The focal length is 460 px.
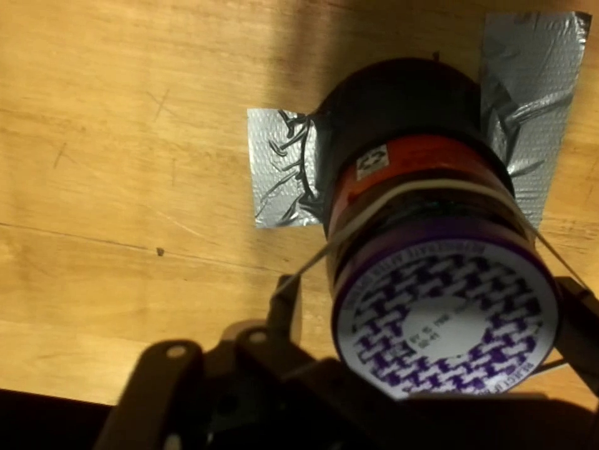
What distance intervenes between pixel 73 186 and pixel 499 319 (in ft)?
0.797

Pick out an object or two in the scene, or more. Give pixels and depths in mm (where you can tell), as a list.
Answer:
- jar (429, 157): 155 mm
- thin pale elastic band (435, 185)

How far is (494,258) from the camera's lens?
116 mm

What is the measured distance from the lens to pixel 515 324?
0.126 m

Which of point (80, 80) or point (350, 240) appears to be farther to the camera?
point (80, 80)

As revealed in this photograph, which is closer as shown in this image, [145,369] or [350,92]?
[145,369]

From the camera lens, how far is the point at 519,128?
231 millimetres

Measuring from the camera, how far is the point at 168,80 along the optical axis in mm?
239

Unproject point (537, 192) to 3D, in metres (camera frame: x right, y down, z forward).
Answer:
(0.134, -0.018, 0.247)

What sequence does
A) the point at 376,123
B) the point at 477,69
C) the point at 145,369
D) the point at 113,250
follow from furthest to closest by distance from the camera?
the point at 113,250
the point at 477,69
the point at 376,123
the point at 145,369

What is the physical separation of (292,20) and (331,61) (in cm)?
2.6

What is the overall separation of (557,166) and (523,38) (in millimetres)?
72

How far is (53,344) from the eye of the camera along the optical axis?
337 millimetres

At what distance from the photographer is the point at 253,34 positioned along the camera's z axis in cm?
22.4

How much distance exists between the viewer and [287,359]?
0.106 meters

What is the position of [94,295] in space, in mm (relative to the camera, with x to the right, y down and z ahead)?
(-133, 47, 312)

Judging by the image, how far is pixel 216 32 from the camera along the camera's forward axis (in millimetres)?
225

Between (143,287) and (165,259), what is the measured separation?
0.028 m
